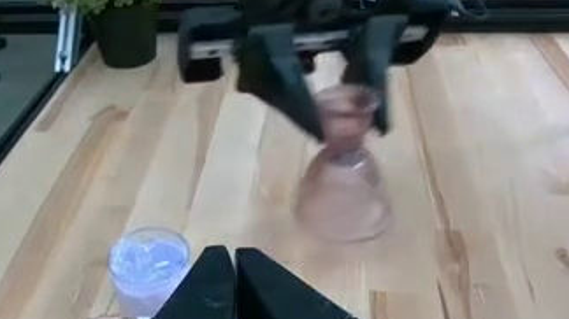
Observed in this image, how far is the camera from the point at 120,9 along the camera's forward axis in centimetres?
59.7

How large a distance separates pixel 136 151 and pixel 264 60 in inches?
7.64

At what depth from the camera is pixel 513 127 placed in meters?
0.547

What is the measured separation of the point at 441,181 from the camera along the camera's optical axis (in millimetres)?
480

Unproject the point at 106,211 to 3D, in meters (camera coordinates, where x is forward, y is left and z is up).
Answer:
(0.439, 0.141, -0.041)

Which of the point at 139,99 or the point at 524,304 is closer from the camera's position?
the point at 524,304

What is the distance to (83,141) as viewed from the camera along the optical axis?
0.524 metres

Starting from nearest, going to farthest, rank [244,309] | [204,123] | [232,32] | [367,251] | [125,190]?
[244,309]
[232,32]
[367,251]
[125,190]
[204,123]

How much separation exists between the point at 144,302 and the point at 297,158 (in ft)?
0.700

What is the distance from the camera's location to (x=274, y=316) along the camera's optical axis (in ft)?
0.259

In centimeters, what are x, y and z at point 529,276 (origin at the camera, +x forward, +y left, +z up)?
(39.8, -15.6, -7.6)

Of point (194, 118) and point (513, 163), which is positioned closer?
point (513, 163)

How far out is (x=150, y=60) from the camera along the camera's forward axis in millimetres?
658

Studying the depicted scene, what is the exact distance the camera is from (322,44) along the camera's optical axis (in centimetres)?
40.1

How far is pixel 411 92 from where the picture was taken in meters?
0.600

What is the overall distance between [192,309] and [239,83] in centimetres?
32.6

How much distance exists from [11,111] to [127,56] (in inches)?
70.44

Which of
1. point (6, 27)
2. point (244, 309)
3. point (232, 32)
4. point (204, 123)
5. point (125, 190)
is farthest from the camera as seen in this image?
point (6, 27)

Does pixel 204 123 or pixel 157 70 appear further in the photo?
pixel 157 70

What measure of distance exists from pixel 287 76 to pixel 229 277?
283mm

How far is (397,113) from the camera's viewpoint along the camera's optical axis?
1.853 ft

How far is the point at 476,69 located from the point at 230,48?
0.344m

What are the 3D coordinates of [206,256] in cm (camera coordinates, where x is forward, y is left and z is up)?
(10.0, 1.4, -1.7)
